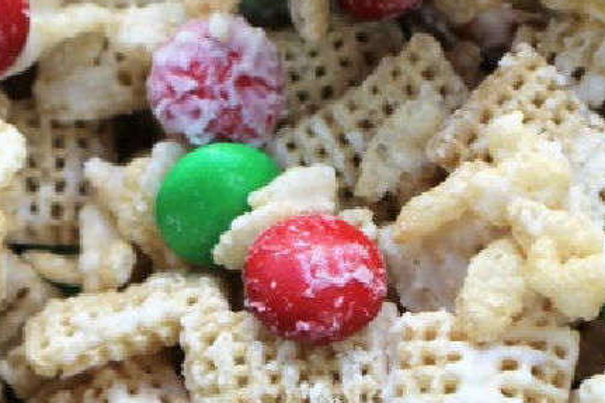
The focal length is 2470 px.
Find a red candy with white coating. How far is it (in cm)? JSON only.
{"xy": [313, 278], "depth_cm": 22.5}
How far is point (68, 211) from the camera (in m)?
0.248
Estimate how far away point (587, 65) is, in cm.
23.8
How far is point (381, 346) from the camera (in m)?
0.232
